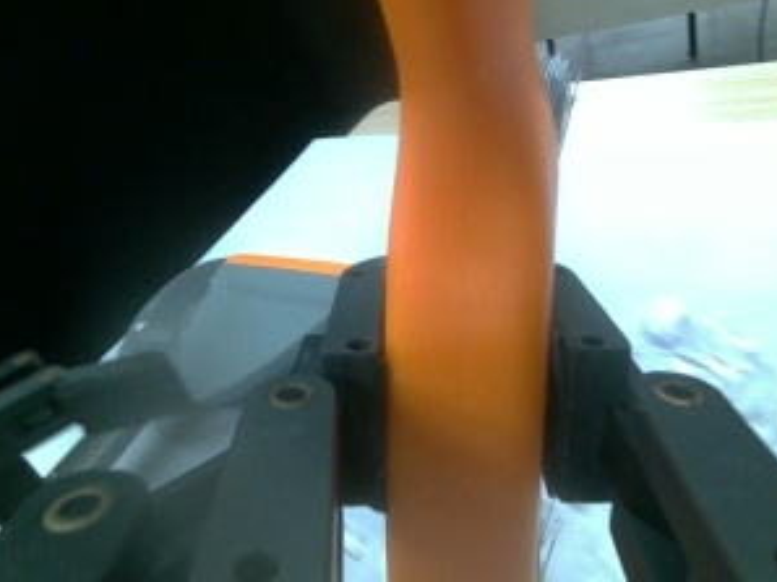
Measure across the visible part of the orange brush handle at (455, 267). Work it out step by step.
Actual size ≈ 2.3 cm
Endpoints: (389, 270), (551, 265)
Apparent size = sqrt((551 - 389)^2 + (270 - 265)^2) = 162 px
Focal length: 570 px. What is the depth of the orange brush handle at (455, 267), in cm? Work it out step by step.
Depth = focal length * actual size / apparent size = 570 * 2.3 / 162 = 8.1 cm
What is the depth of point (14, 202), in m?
1.021
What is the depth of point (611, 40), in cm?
188.2
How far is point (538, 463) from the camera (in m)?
0.083
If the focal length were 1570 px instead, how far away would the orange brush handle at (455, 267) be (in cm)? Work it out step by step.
Depth = focal length * actual size / apparent size = 1570 * 2.3 / 162 = 22.3 cm
